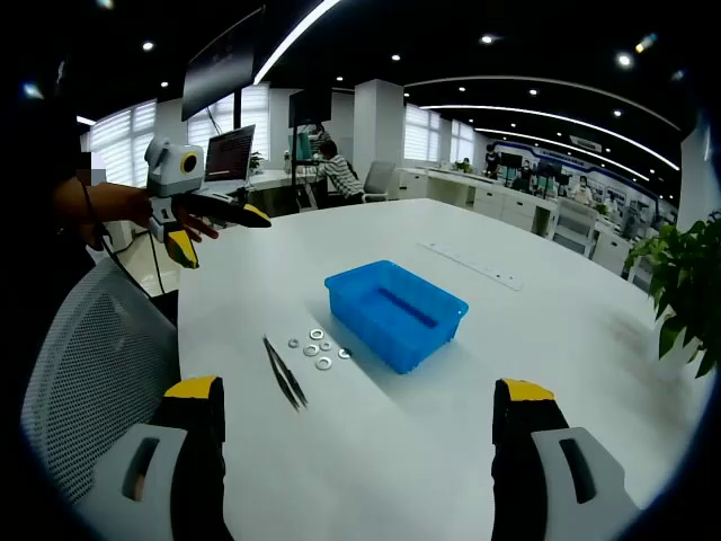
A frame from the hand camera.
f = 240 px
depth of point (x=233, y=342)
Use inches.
11.0 inches
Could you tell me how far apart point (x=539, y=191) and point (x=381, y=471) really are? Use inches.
205.9 inches
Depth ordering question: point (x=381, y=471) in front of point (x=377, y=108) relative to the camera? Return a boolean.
True
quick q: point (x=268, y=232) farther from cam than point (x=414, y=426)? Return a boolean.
True
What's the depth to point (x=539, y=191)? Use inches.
140.4 inches
